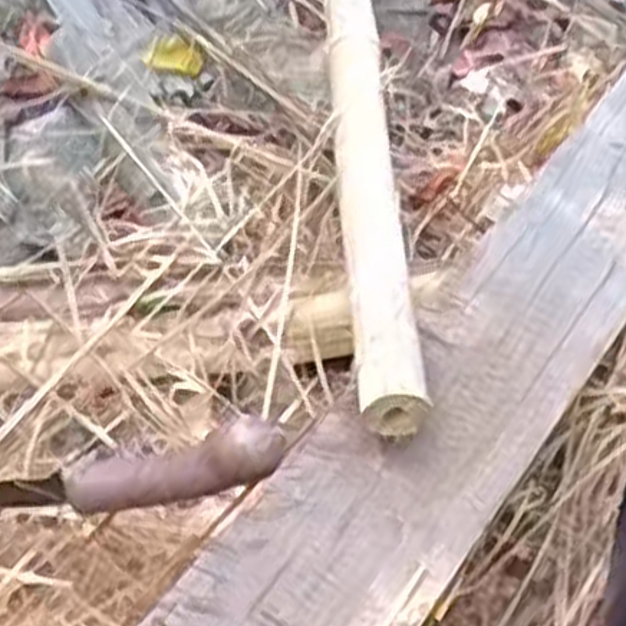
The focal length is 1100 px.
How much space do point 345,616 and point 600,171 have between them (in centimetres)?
35.6

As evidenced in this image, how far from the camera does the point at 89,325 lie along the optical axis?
0.772m

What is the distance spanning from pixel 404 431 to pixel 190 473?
11.6 centimetres

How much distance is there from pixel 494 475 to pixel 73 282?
33.5cm

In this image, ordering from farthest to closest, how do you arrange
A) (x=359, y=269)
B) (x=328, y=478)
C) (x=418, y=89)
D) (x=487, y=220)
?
(x=418, y=89) > (x=487, y=220) > (x=359, y=269) > (x=328, y=478)

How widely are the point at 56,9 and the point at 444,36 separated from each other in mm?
349

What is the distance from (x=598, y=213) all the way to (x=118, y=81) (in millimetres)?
404

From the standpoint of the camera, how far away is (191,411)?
75.0 cm

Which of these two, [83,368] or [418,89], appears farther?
[418,89]

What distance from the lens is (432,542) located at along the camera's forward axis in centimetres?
59.3

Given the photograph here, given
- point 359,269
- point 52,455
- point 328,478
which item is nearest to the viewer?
point 328,478

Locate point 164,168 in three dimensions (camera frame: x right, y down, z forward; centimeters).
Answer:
(-11.6, -11.2, 84.9)

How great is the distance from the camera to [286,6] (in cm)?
98.3

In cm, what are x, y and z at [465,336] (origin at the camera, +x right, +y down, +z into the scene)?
(8.9, 1.3, 66.4)

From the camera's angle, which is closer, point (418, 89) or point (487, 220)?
point (487, 220)

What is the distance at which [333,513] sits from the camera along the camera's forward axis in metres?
0.587

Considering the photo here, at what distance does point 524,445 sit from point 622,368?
0.146 metres

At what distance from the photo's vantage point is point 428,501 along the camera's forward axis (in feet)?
1.982

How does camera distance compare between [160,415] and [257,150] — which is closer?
[160,415]

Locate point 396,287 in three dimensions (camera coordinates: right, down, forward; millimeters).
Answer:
(47, -15, 636)

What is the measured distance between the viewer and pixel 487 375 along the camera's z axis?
2.136 feet

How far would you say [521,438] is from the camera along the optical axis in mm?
633

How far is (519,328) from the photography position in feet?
2.211
